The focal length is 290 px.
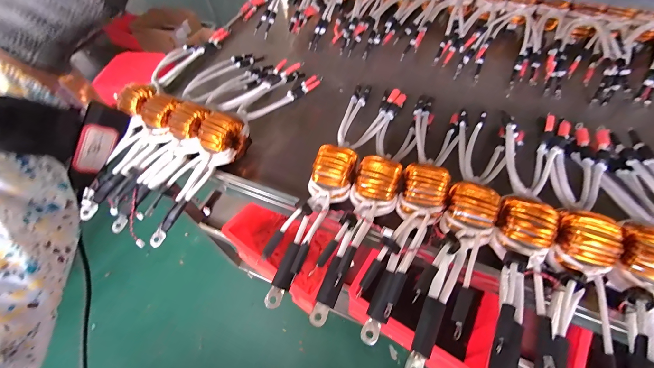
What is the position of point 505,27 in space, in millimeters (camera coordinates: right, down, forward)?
(483, -424, 778)

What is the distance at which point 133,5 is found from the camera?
6.680ft

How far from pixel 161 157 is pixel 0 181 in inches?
13.75

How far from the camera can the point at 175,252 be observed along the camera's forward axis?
141.4 cm

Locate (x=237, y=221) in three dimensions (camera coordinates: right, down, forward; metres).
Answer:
(-0.232, 0.097, 0.745)

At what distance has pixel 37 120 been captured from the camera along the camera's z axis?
186 millimetres

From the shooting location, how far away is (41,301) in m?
0.193

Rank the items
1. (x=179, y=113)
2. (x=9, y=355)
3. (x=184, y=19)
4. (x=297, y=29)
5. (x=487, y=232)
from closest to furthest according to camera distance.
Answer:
(x=9, y=355), (x=487, y=232), (x=179, y=113), (x=297, y=29), (x=184, y=19)

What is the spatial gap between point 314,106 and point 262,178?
0.688ft

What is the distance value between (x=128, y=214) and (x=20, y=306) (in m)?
0.345

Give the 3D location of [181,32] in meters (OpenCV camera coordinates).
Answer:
(-1.095, -1.138, 2.156)

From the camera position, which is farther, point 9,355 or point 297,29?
point 297,29

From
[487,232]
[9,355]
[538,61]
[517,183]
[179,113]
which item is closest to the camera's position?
[9,355]

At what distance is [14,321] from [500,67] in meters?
0.946

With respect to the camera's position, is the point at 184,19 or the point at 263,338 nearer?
the point at 263,338

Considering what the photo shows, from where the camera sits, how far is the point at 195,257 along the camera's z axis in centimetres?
143.9

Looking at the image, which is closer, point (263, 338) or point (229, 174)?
point (229, 174)

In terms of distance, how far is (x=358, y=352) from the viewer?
3.877ft

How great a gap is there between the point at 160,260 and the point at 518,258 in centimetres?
148.0

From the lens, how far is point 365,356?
1174mm

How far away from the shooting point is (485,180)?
0.456 meters

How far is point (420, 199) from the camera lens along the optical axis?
16.84 inches

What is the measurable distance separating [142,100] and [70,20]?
0.405 m
